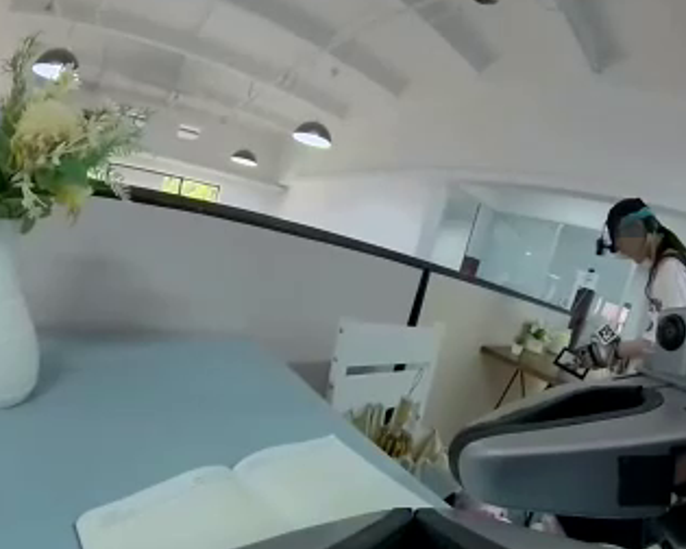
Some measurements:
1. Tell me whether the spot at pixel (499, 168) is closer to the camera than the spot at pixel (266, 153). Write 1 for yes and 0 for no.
1
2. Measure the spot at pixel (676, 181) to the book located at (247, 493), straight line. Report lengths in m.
~3.70 meters
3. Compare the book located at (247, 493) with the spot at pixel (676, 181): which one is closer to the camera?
The nearer one is the book located at (247, 493).
